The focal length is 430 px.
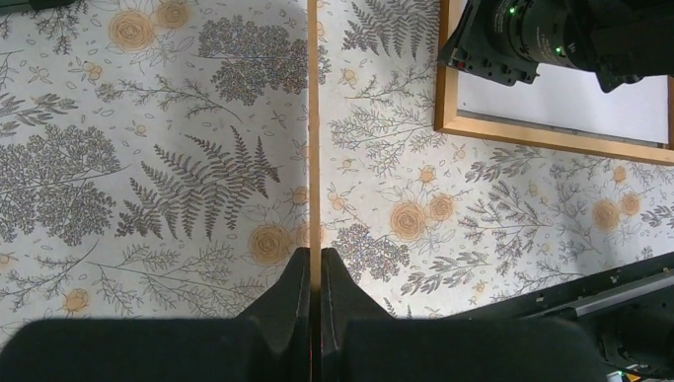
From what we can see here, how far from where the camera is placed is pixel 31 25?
367 mm

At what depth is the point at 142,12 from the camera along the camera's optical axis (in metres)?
0.39

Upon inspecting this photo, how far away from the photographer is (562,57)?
28.2 centimetres

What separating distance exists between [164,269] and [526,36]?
0.35m

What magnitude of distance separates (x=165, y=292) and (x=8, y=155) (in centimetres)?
17.8

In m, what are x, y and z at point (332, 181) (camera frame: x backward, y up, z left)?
(-0.429, 0.010, 0.005)

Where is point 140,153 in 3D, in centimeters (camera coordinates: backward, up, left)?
(-38.3, 3.4, 18.0)

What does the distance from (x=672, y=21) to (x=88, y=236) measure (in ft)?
1.41

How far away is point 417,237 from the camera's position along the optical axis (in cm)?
44.9

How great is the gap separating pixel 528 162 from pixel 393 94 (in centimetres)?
18.0

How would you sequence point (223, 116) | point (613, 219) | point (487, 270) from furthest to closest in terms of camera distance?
point (613, 219), point (487, 270), point (223, 116)

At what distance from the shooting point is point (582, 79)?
51.9cm

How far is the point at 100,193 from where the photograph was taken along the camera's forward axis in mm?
371

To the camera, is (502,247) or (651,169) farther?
(651,169)

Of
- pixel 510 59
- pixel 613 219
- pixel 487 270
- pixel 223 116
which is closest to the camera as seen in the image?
pixel 510 59

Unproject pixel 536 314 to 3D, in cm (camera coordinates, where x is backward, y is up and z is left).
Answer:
(-48.4, -14.1, -22.7)

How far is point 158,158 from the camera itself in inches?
15.22

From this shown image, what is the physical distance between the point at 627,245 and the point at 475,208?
0.706ft

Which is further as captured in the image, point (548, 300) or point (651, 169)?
point (651, 169)

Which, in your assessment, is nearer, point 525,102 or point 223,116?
point 223,116

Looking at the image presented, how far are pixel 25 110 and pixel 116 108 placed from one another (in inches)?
2.93

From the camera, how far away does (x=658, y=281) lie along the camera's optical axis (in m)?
0.53

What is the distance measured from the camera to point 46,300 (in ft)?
1.16
